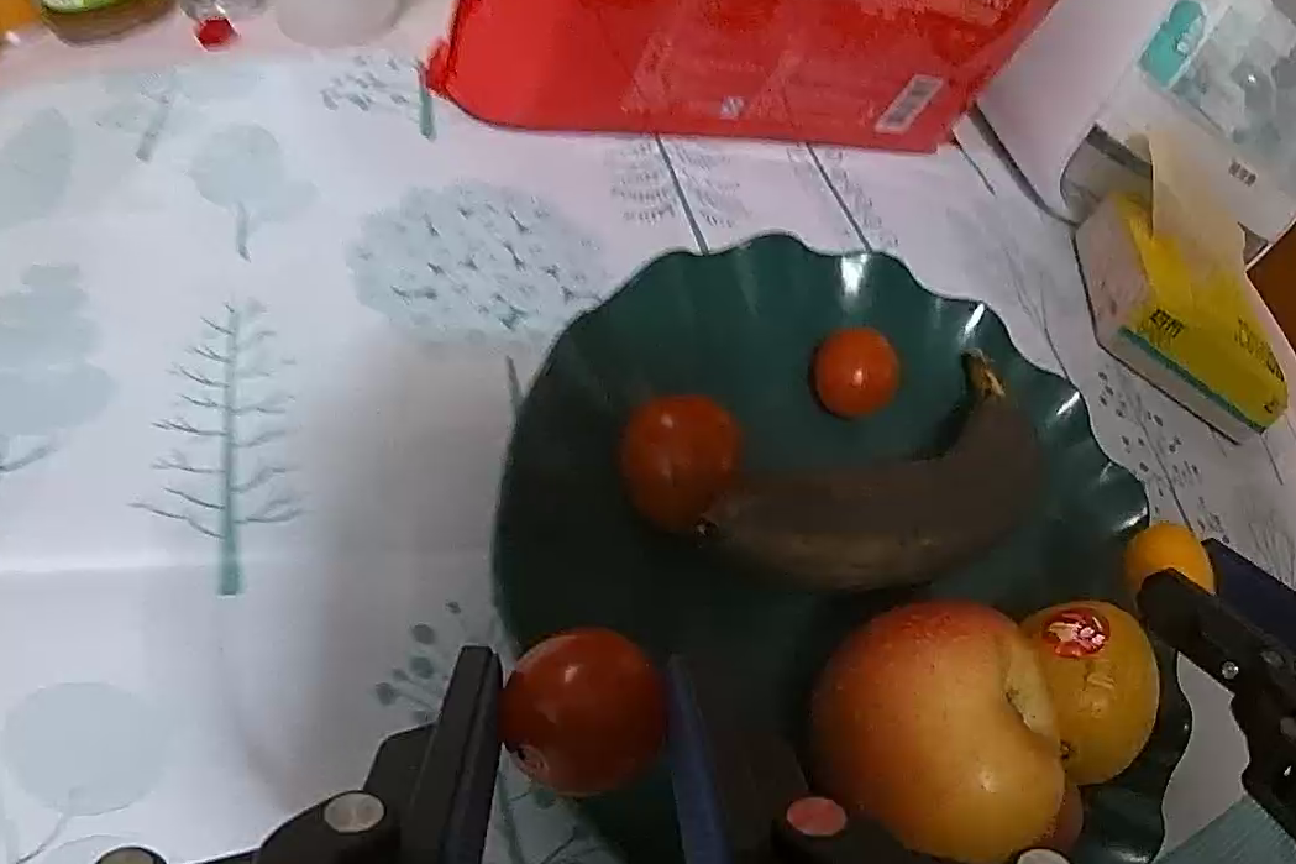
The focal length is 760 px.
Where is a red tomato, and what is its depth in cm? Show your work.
Pixel: (583, 713)
Endpoints: (526, 654), (644, 772)
Apparent size = √((644 - 526)² + (772 - 654)²) = 167 px
Real size ≈ 2.6 cm
Depth = focal length × real size / apparent size = 760 × 2.6 / 167 = 11.8 cm
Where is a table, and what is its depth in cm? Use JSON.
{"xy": [83, 386], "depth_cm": 19.1}
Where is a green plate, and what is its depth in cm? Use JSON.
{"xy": [701, 287], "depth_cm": 22.8}
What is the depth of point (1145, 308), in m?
0.28
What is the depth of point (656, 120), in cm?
29.3
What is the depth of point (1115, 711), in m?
0.16
